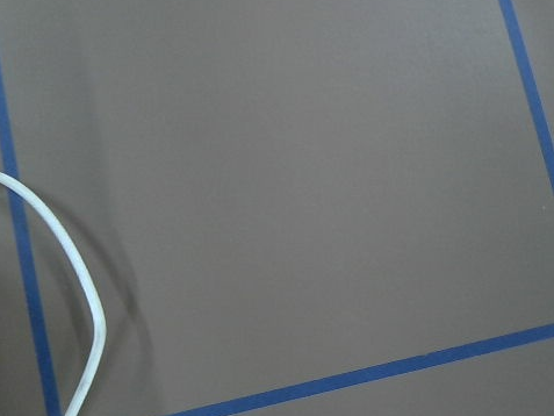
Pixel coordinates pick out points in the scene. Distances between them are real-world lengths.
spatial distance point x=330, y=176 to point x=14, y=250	23.9 centimeters.
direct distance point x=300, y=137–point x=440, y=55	13.0 centimeters.
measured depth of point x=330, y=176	41.0 centimeters.
